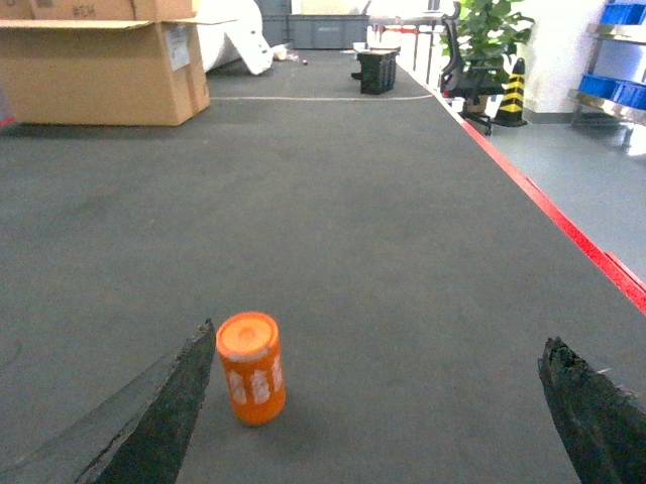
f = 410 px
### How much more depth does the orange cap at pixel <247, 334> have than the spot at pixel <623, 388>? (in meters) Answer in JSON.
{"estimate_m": 0.225}

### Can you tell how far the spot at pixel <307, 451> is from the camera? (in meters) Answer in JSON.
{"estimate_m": 0.311}

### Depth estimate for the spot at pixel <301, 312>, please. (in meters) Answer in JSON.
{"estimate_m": 0.446}

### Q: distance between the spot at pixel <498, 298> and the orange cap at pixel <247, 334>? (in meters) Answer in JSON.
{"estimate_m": 0.307}

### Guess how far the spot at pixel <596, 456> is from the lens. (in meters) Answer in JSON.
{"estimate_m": 0.080}

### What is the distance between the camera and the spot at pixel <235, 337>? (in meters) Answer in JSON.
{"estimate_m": 0.298}

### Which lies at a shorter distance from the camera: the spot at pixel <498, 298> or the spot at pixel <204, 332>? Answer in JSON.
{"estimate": "spot at pixel <204, 332>"}

